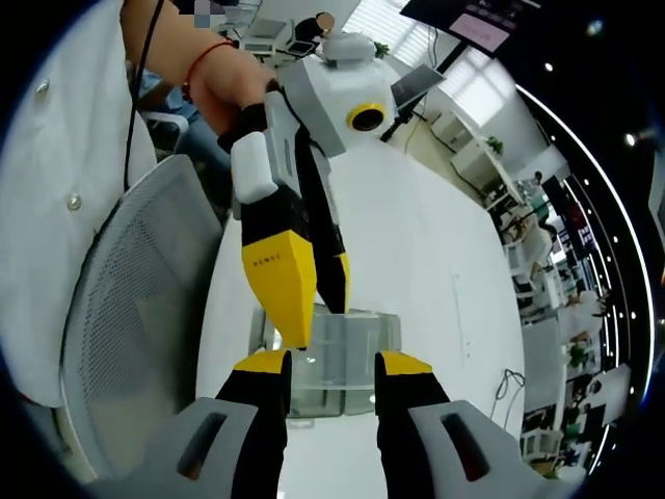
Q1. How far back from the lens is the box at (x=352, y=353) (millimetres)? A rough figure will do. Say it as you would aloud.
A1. three hundred three millimetres

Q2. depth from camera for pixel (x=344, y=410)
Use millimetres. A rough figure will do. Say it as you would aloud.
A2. two hundred forty-seven millimetres

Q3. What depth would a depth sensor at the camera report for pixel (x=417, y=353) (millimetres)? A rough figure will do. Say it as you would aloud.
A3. three hundred ninety millimetres

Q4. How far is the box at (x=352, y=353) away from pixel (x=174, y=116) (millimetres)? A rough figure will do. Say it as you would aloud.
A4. nine hundred sixty-eight millimetres

